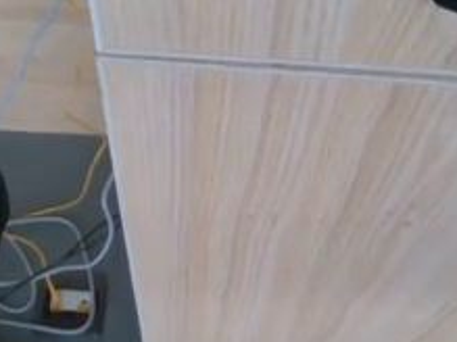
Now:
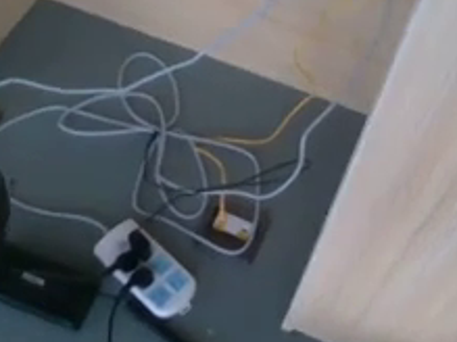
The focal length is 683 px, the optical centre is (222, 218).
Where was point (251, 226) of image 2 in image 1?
[89, 295]
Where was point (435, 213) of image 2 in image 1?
[232, 277]
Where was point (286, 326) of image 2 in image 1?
out of view
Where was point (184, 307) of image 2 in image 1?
out of view
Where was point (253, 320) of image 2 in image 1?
out of view
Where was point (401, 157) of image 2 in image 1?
[172, 242]
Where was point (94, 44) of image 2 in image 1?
out of view
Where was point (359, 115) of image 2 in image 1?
hidden
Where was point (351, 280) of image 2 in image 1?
out of view
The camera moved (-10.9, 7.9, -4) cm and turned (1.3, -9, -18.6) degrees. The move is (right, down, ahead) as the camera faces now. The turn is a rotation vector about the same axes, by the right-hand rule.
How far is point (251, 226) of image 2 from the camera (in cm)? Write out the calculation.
Match in image 1: (89, 295)
Lens distortion: small
Corrected for the turn = (89, 295) rotated by (-1.3, 9, 18.6) degrees = (176, 280)
Parallax in x = 176 - 251 = -75 px
Pixels from centre = 176 - 222 = -46 px
Depth = (focal length · move right - pixels from centre · move ahead) / parallax = (683 · (-10.9) - (-46) · (-4)) / (-75) = (-7444.7 - 184) / (-75) = -7628.7 / (-75) = 101.7 cm
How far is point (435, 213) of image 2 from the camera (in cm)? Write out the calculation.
Match in image 1: (232, 277)
Lens distortion: small
Corrected for the turn = (232, 277) rotated by (-1.3, 9, 18.6) degrees = (316, 311)
Parallax in x = 316 - 435 = -119 px
Pixels from centre = 316 - 222 = 94 px
Depth = (focal length · move right - pixels from centre · move ahead) / parallax = (683 · (-10.9) - 94 · (-4)) / (-119) = (-7444.7 - (-376)) / (-119) = -7068.7 / (-119) = 59.4 cm
